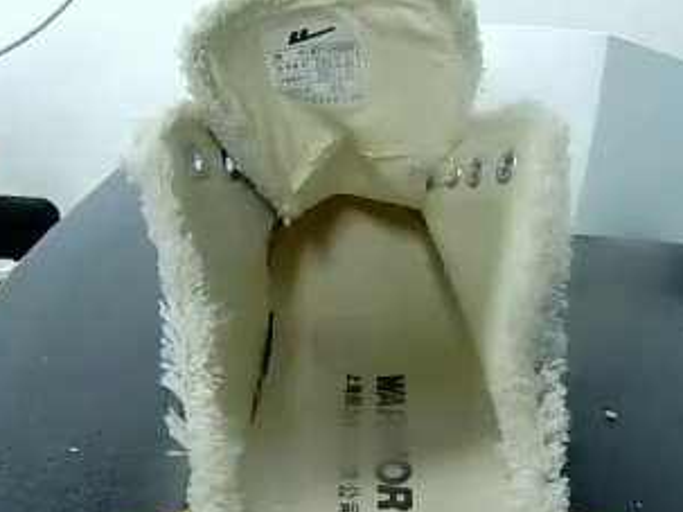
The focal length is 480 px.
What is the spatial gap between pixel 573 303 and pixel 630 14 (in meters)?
1.55

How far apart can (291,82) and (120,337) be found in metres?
0.13

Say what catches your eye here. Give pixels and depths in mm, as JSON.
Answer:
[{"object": "shoe", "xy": [373, 402], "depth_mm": 127}, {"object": "printed insole", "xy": [384, 470], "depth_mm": 107}]

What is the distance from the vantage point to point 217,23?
0.379 ft

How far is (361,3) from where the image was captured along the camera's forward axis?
4.84 inches

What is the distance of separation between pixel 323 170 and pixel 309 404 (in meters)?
0.08

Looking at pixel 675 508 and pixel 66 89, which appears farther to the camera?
pixel 66 89

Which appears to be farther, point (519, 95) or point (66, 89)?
point (66, 89)

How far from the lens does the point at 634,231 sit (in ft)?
0.98

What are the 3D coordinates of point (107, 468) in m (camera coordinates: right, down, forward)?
(-0.078, 0.065, 0.130)

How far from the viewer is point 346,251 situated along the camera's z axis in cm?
17.3

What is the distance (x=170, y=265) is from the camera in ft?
0.30

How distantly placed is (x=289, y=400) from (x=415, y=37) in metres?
0.11

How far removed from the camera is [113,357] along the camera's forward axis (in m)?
0.18

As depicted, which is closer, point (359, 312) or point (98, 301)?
point (359, 312)

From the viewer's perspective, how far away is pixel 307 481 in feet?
0.34

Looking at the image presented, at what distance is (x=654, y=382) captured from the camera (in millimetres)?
166

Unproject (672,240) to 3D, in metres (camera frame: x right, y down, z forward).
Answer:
(0.252, -0.025, 0.303)
